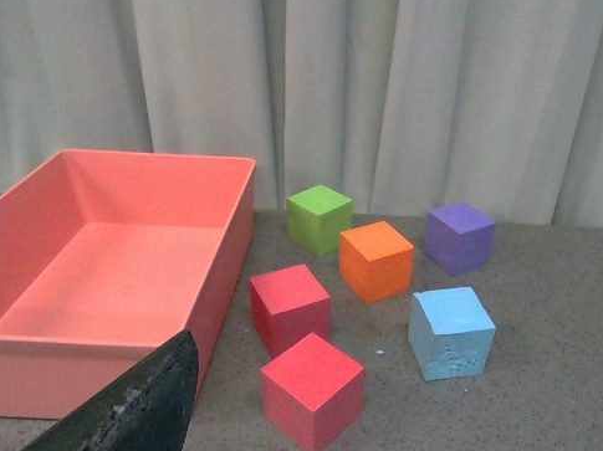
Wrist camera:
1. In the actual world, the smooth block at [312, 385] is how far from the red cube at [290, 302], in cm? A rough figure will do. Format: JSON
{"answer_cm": 10}
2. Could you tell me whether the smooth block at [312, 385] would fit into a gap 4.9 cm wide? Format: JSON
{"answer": false}
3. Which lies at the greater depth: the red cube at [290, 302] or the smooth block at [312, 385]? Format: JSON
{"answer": "red cube"}
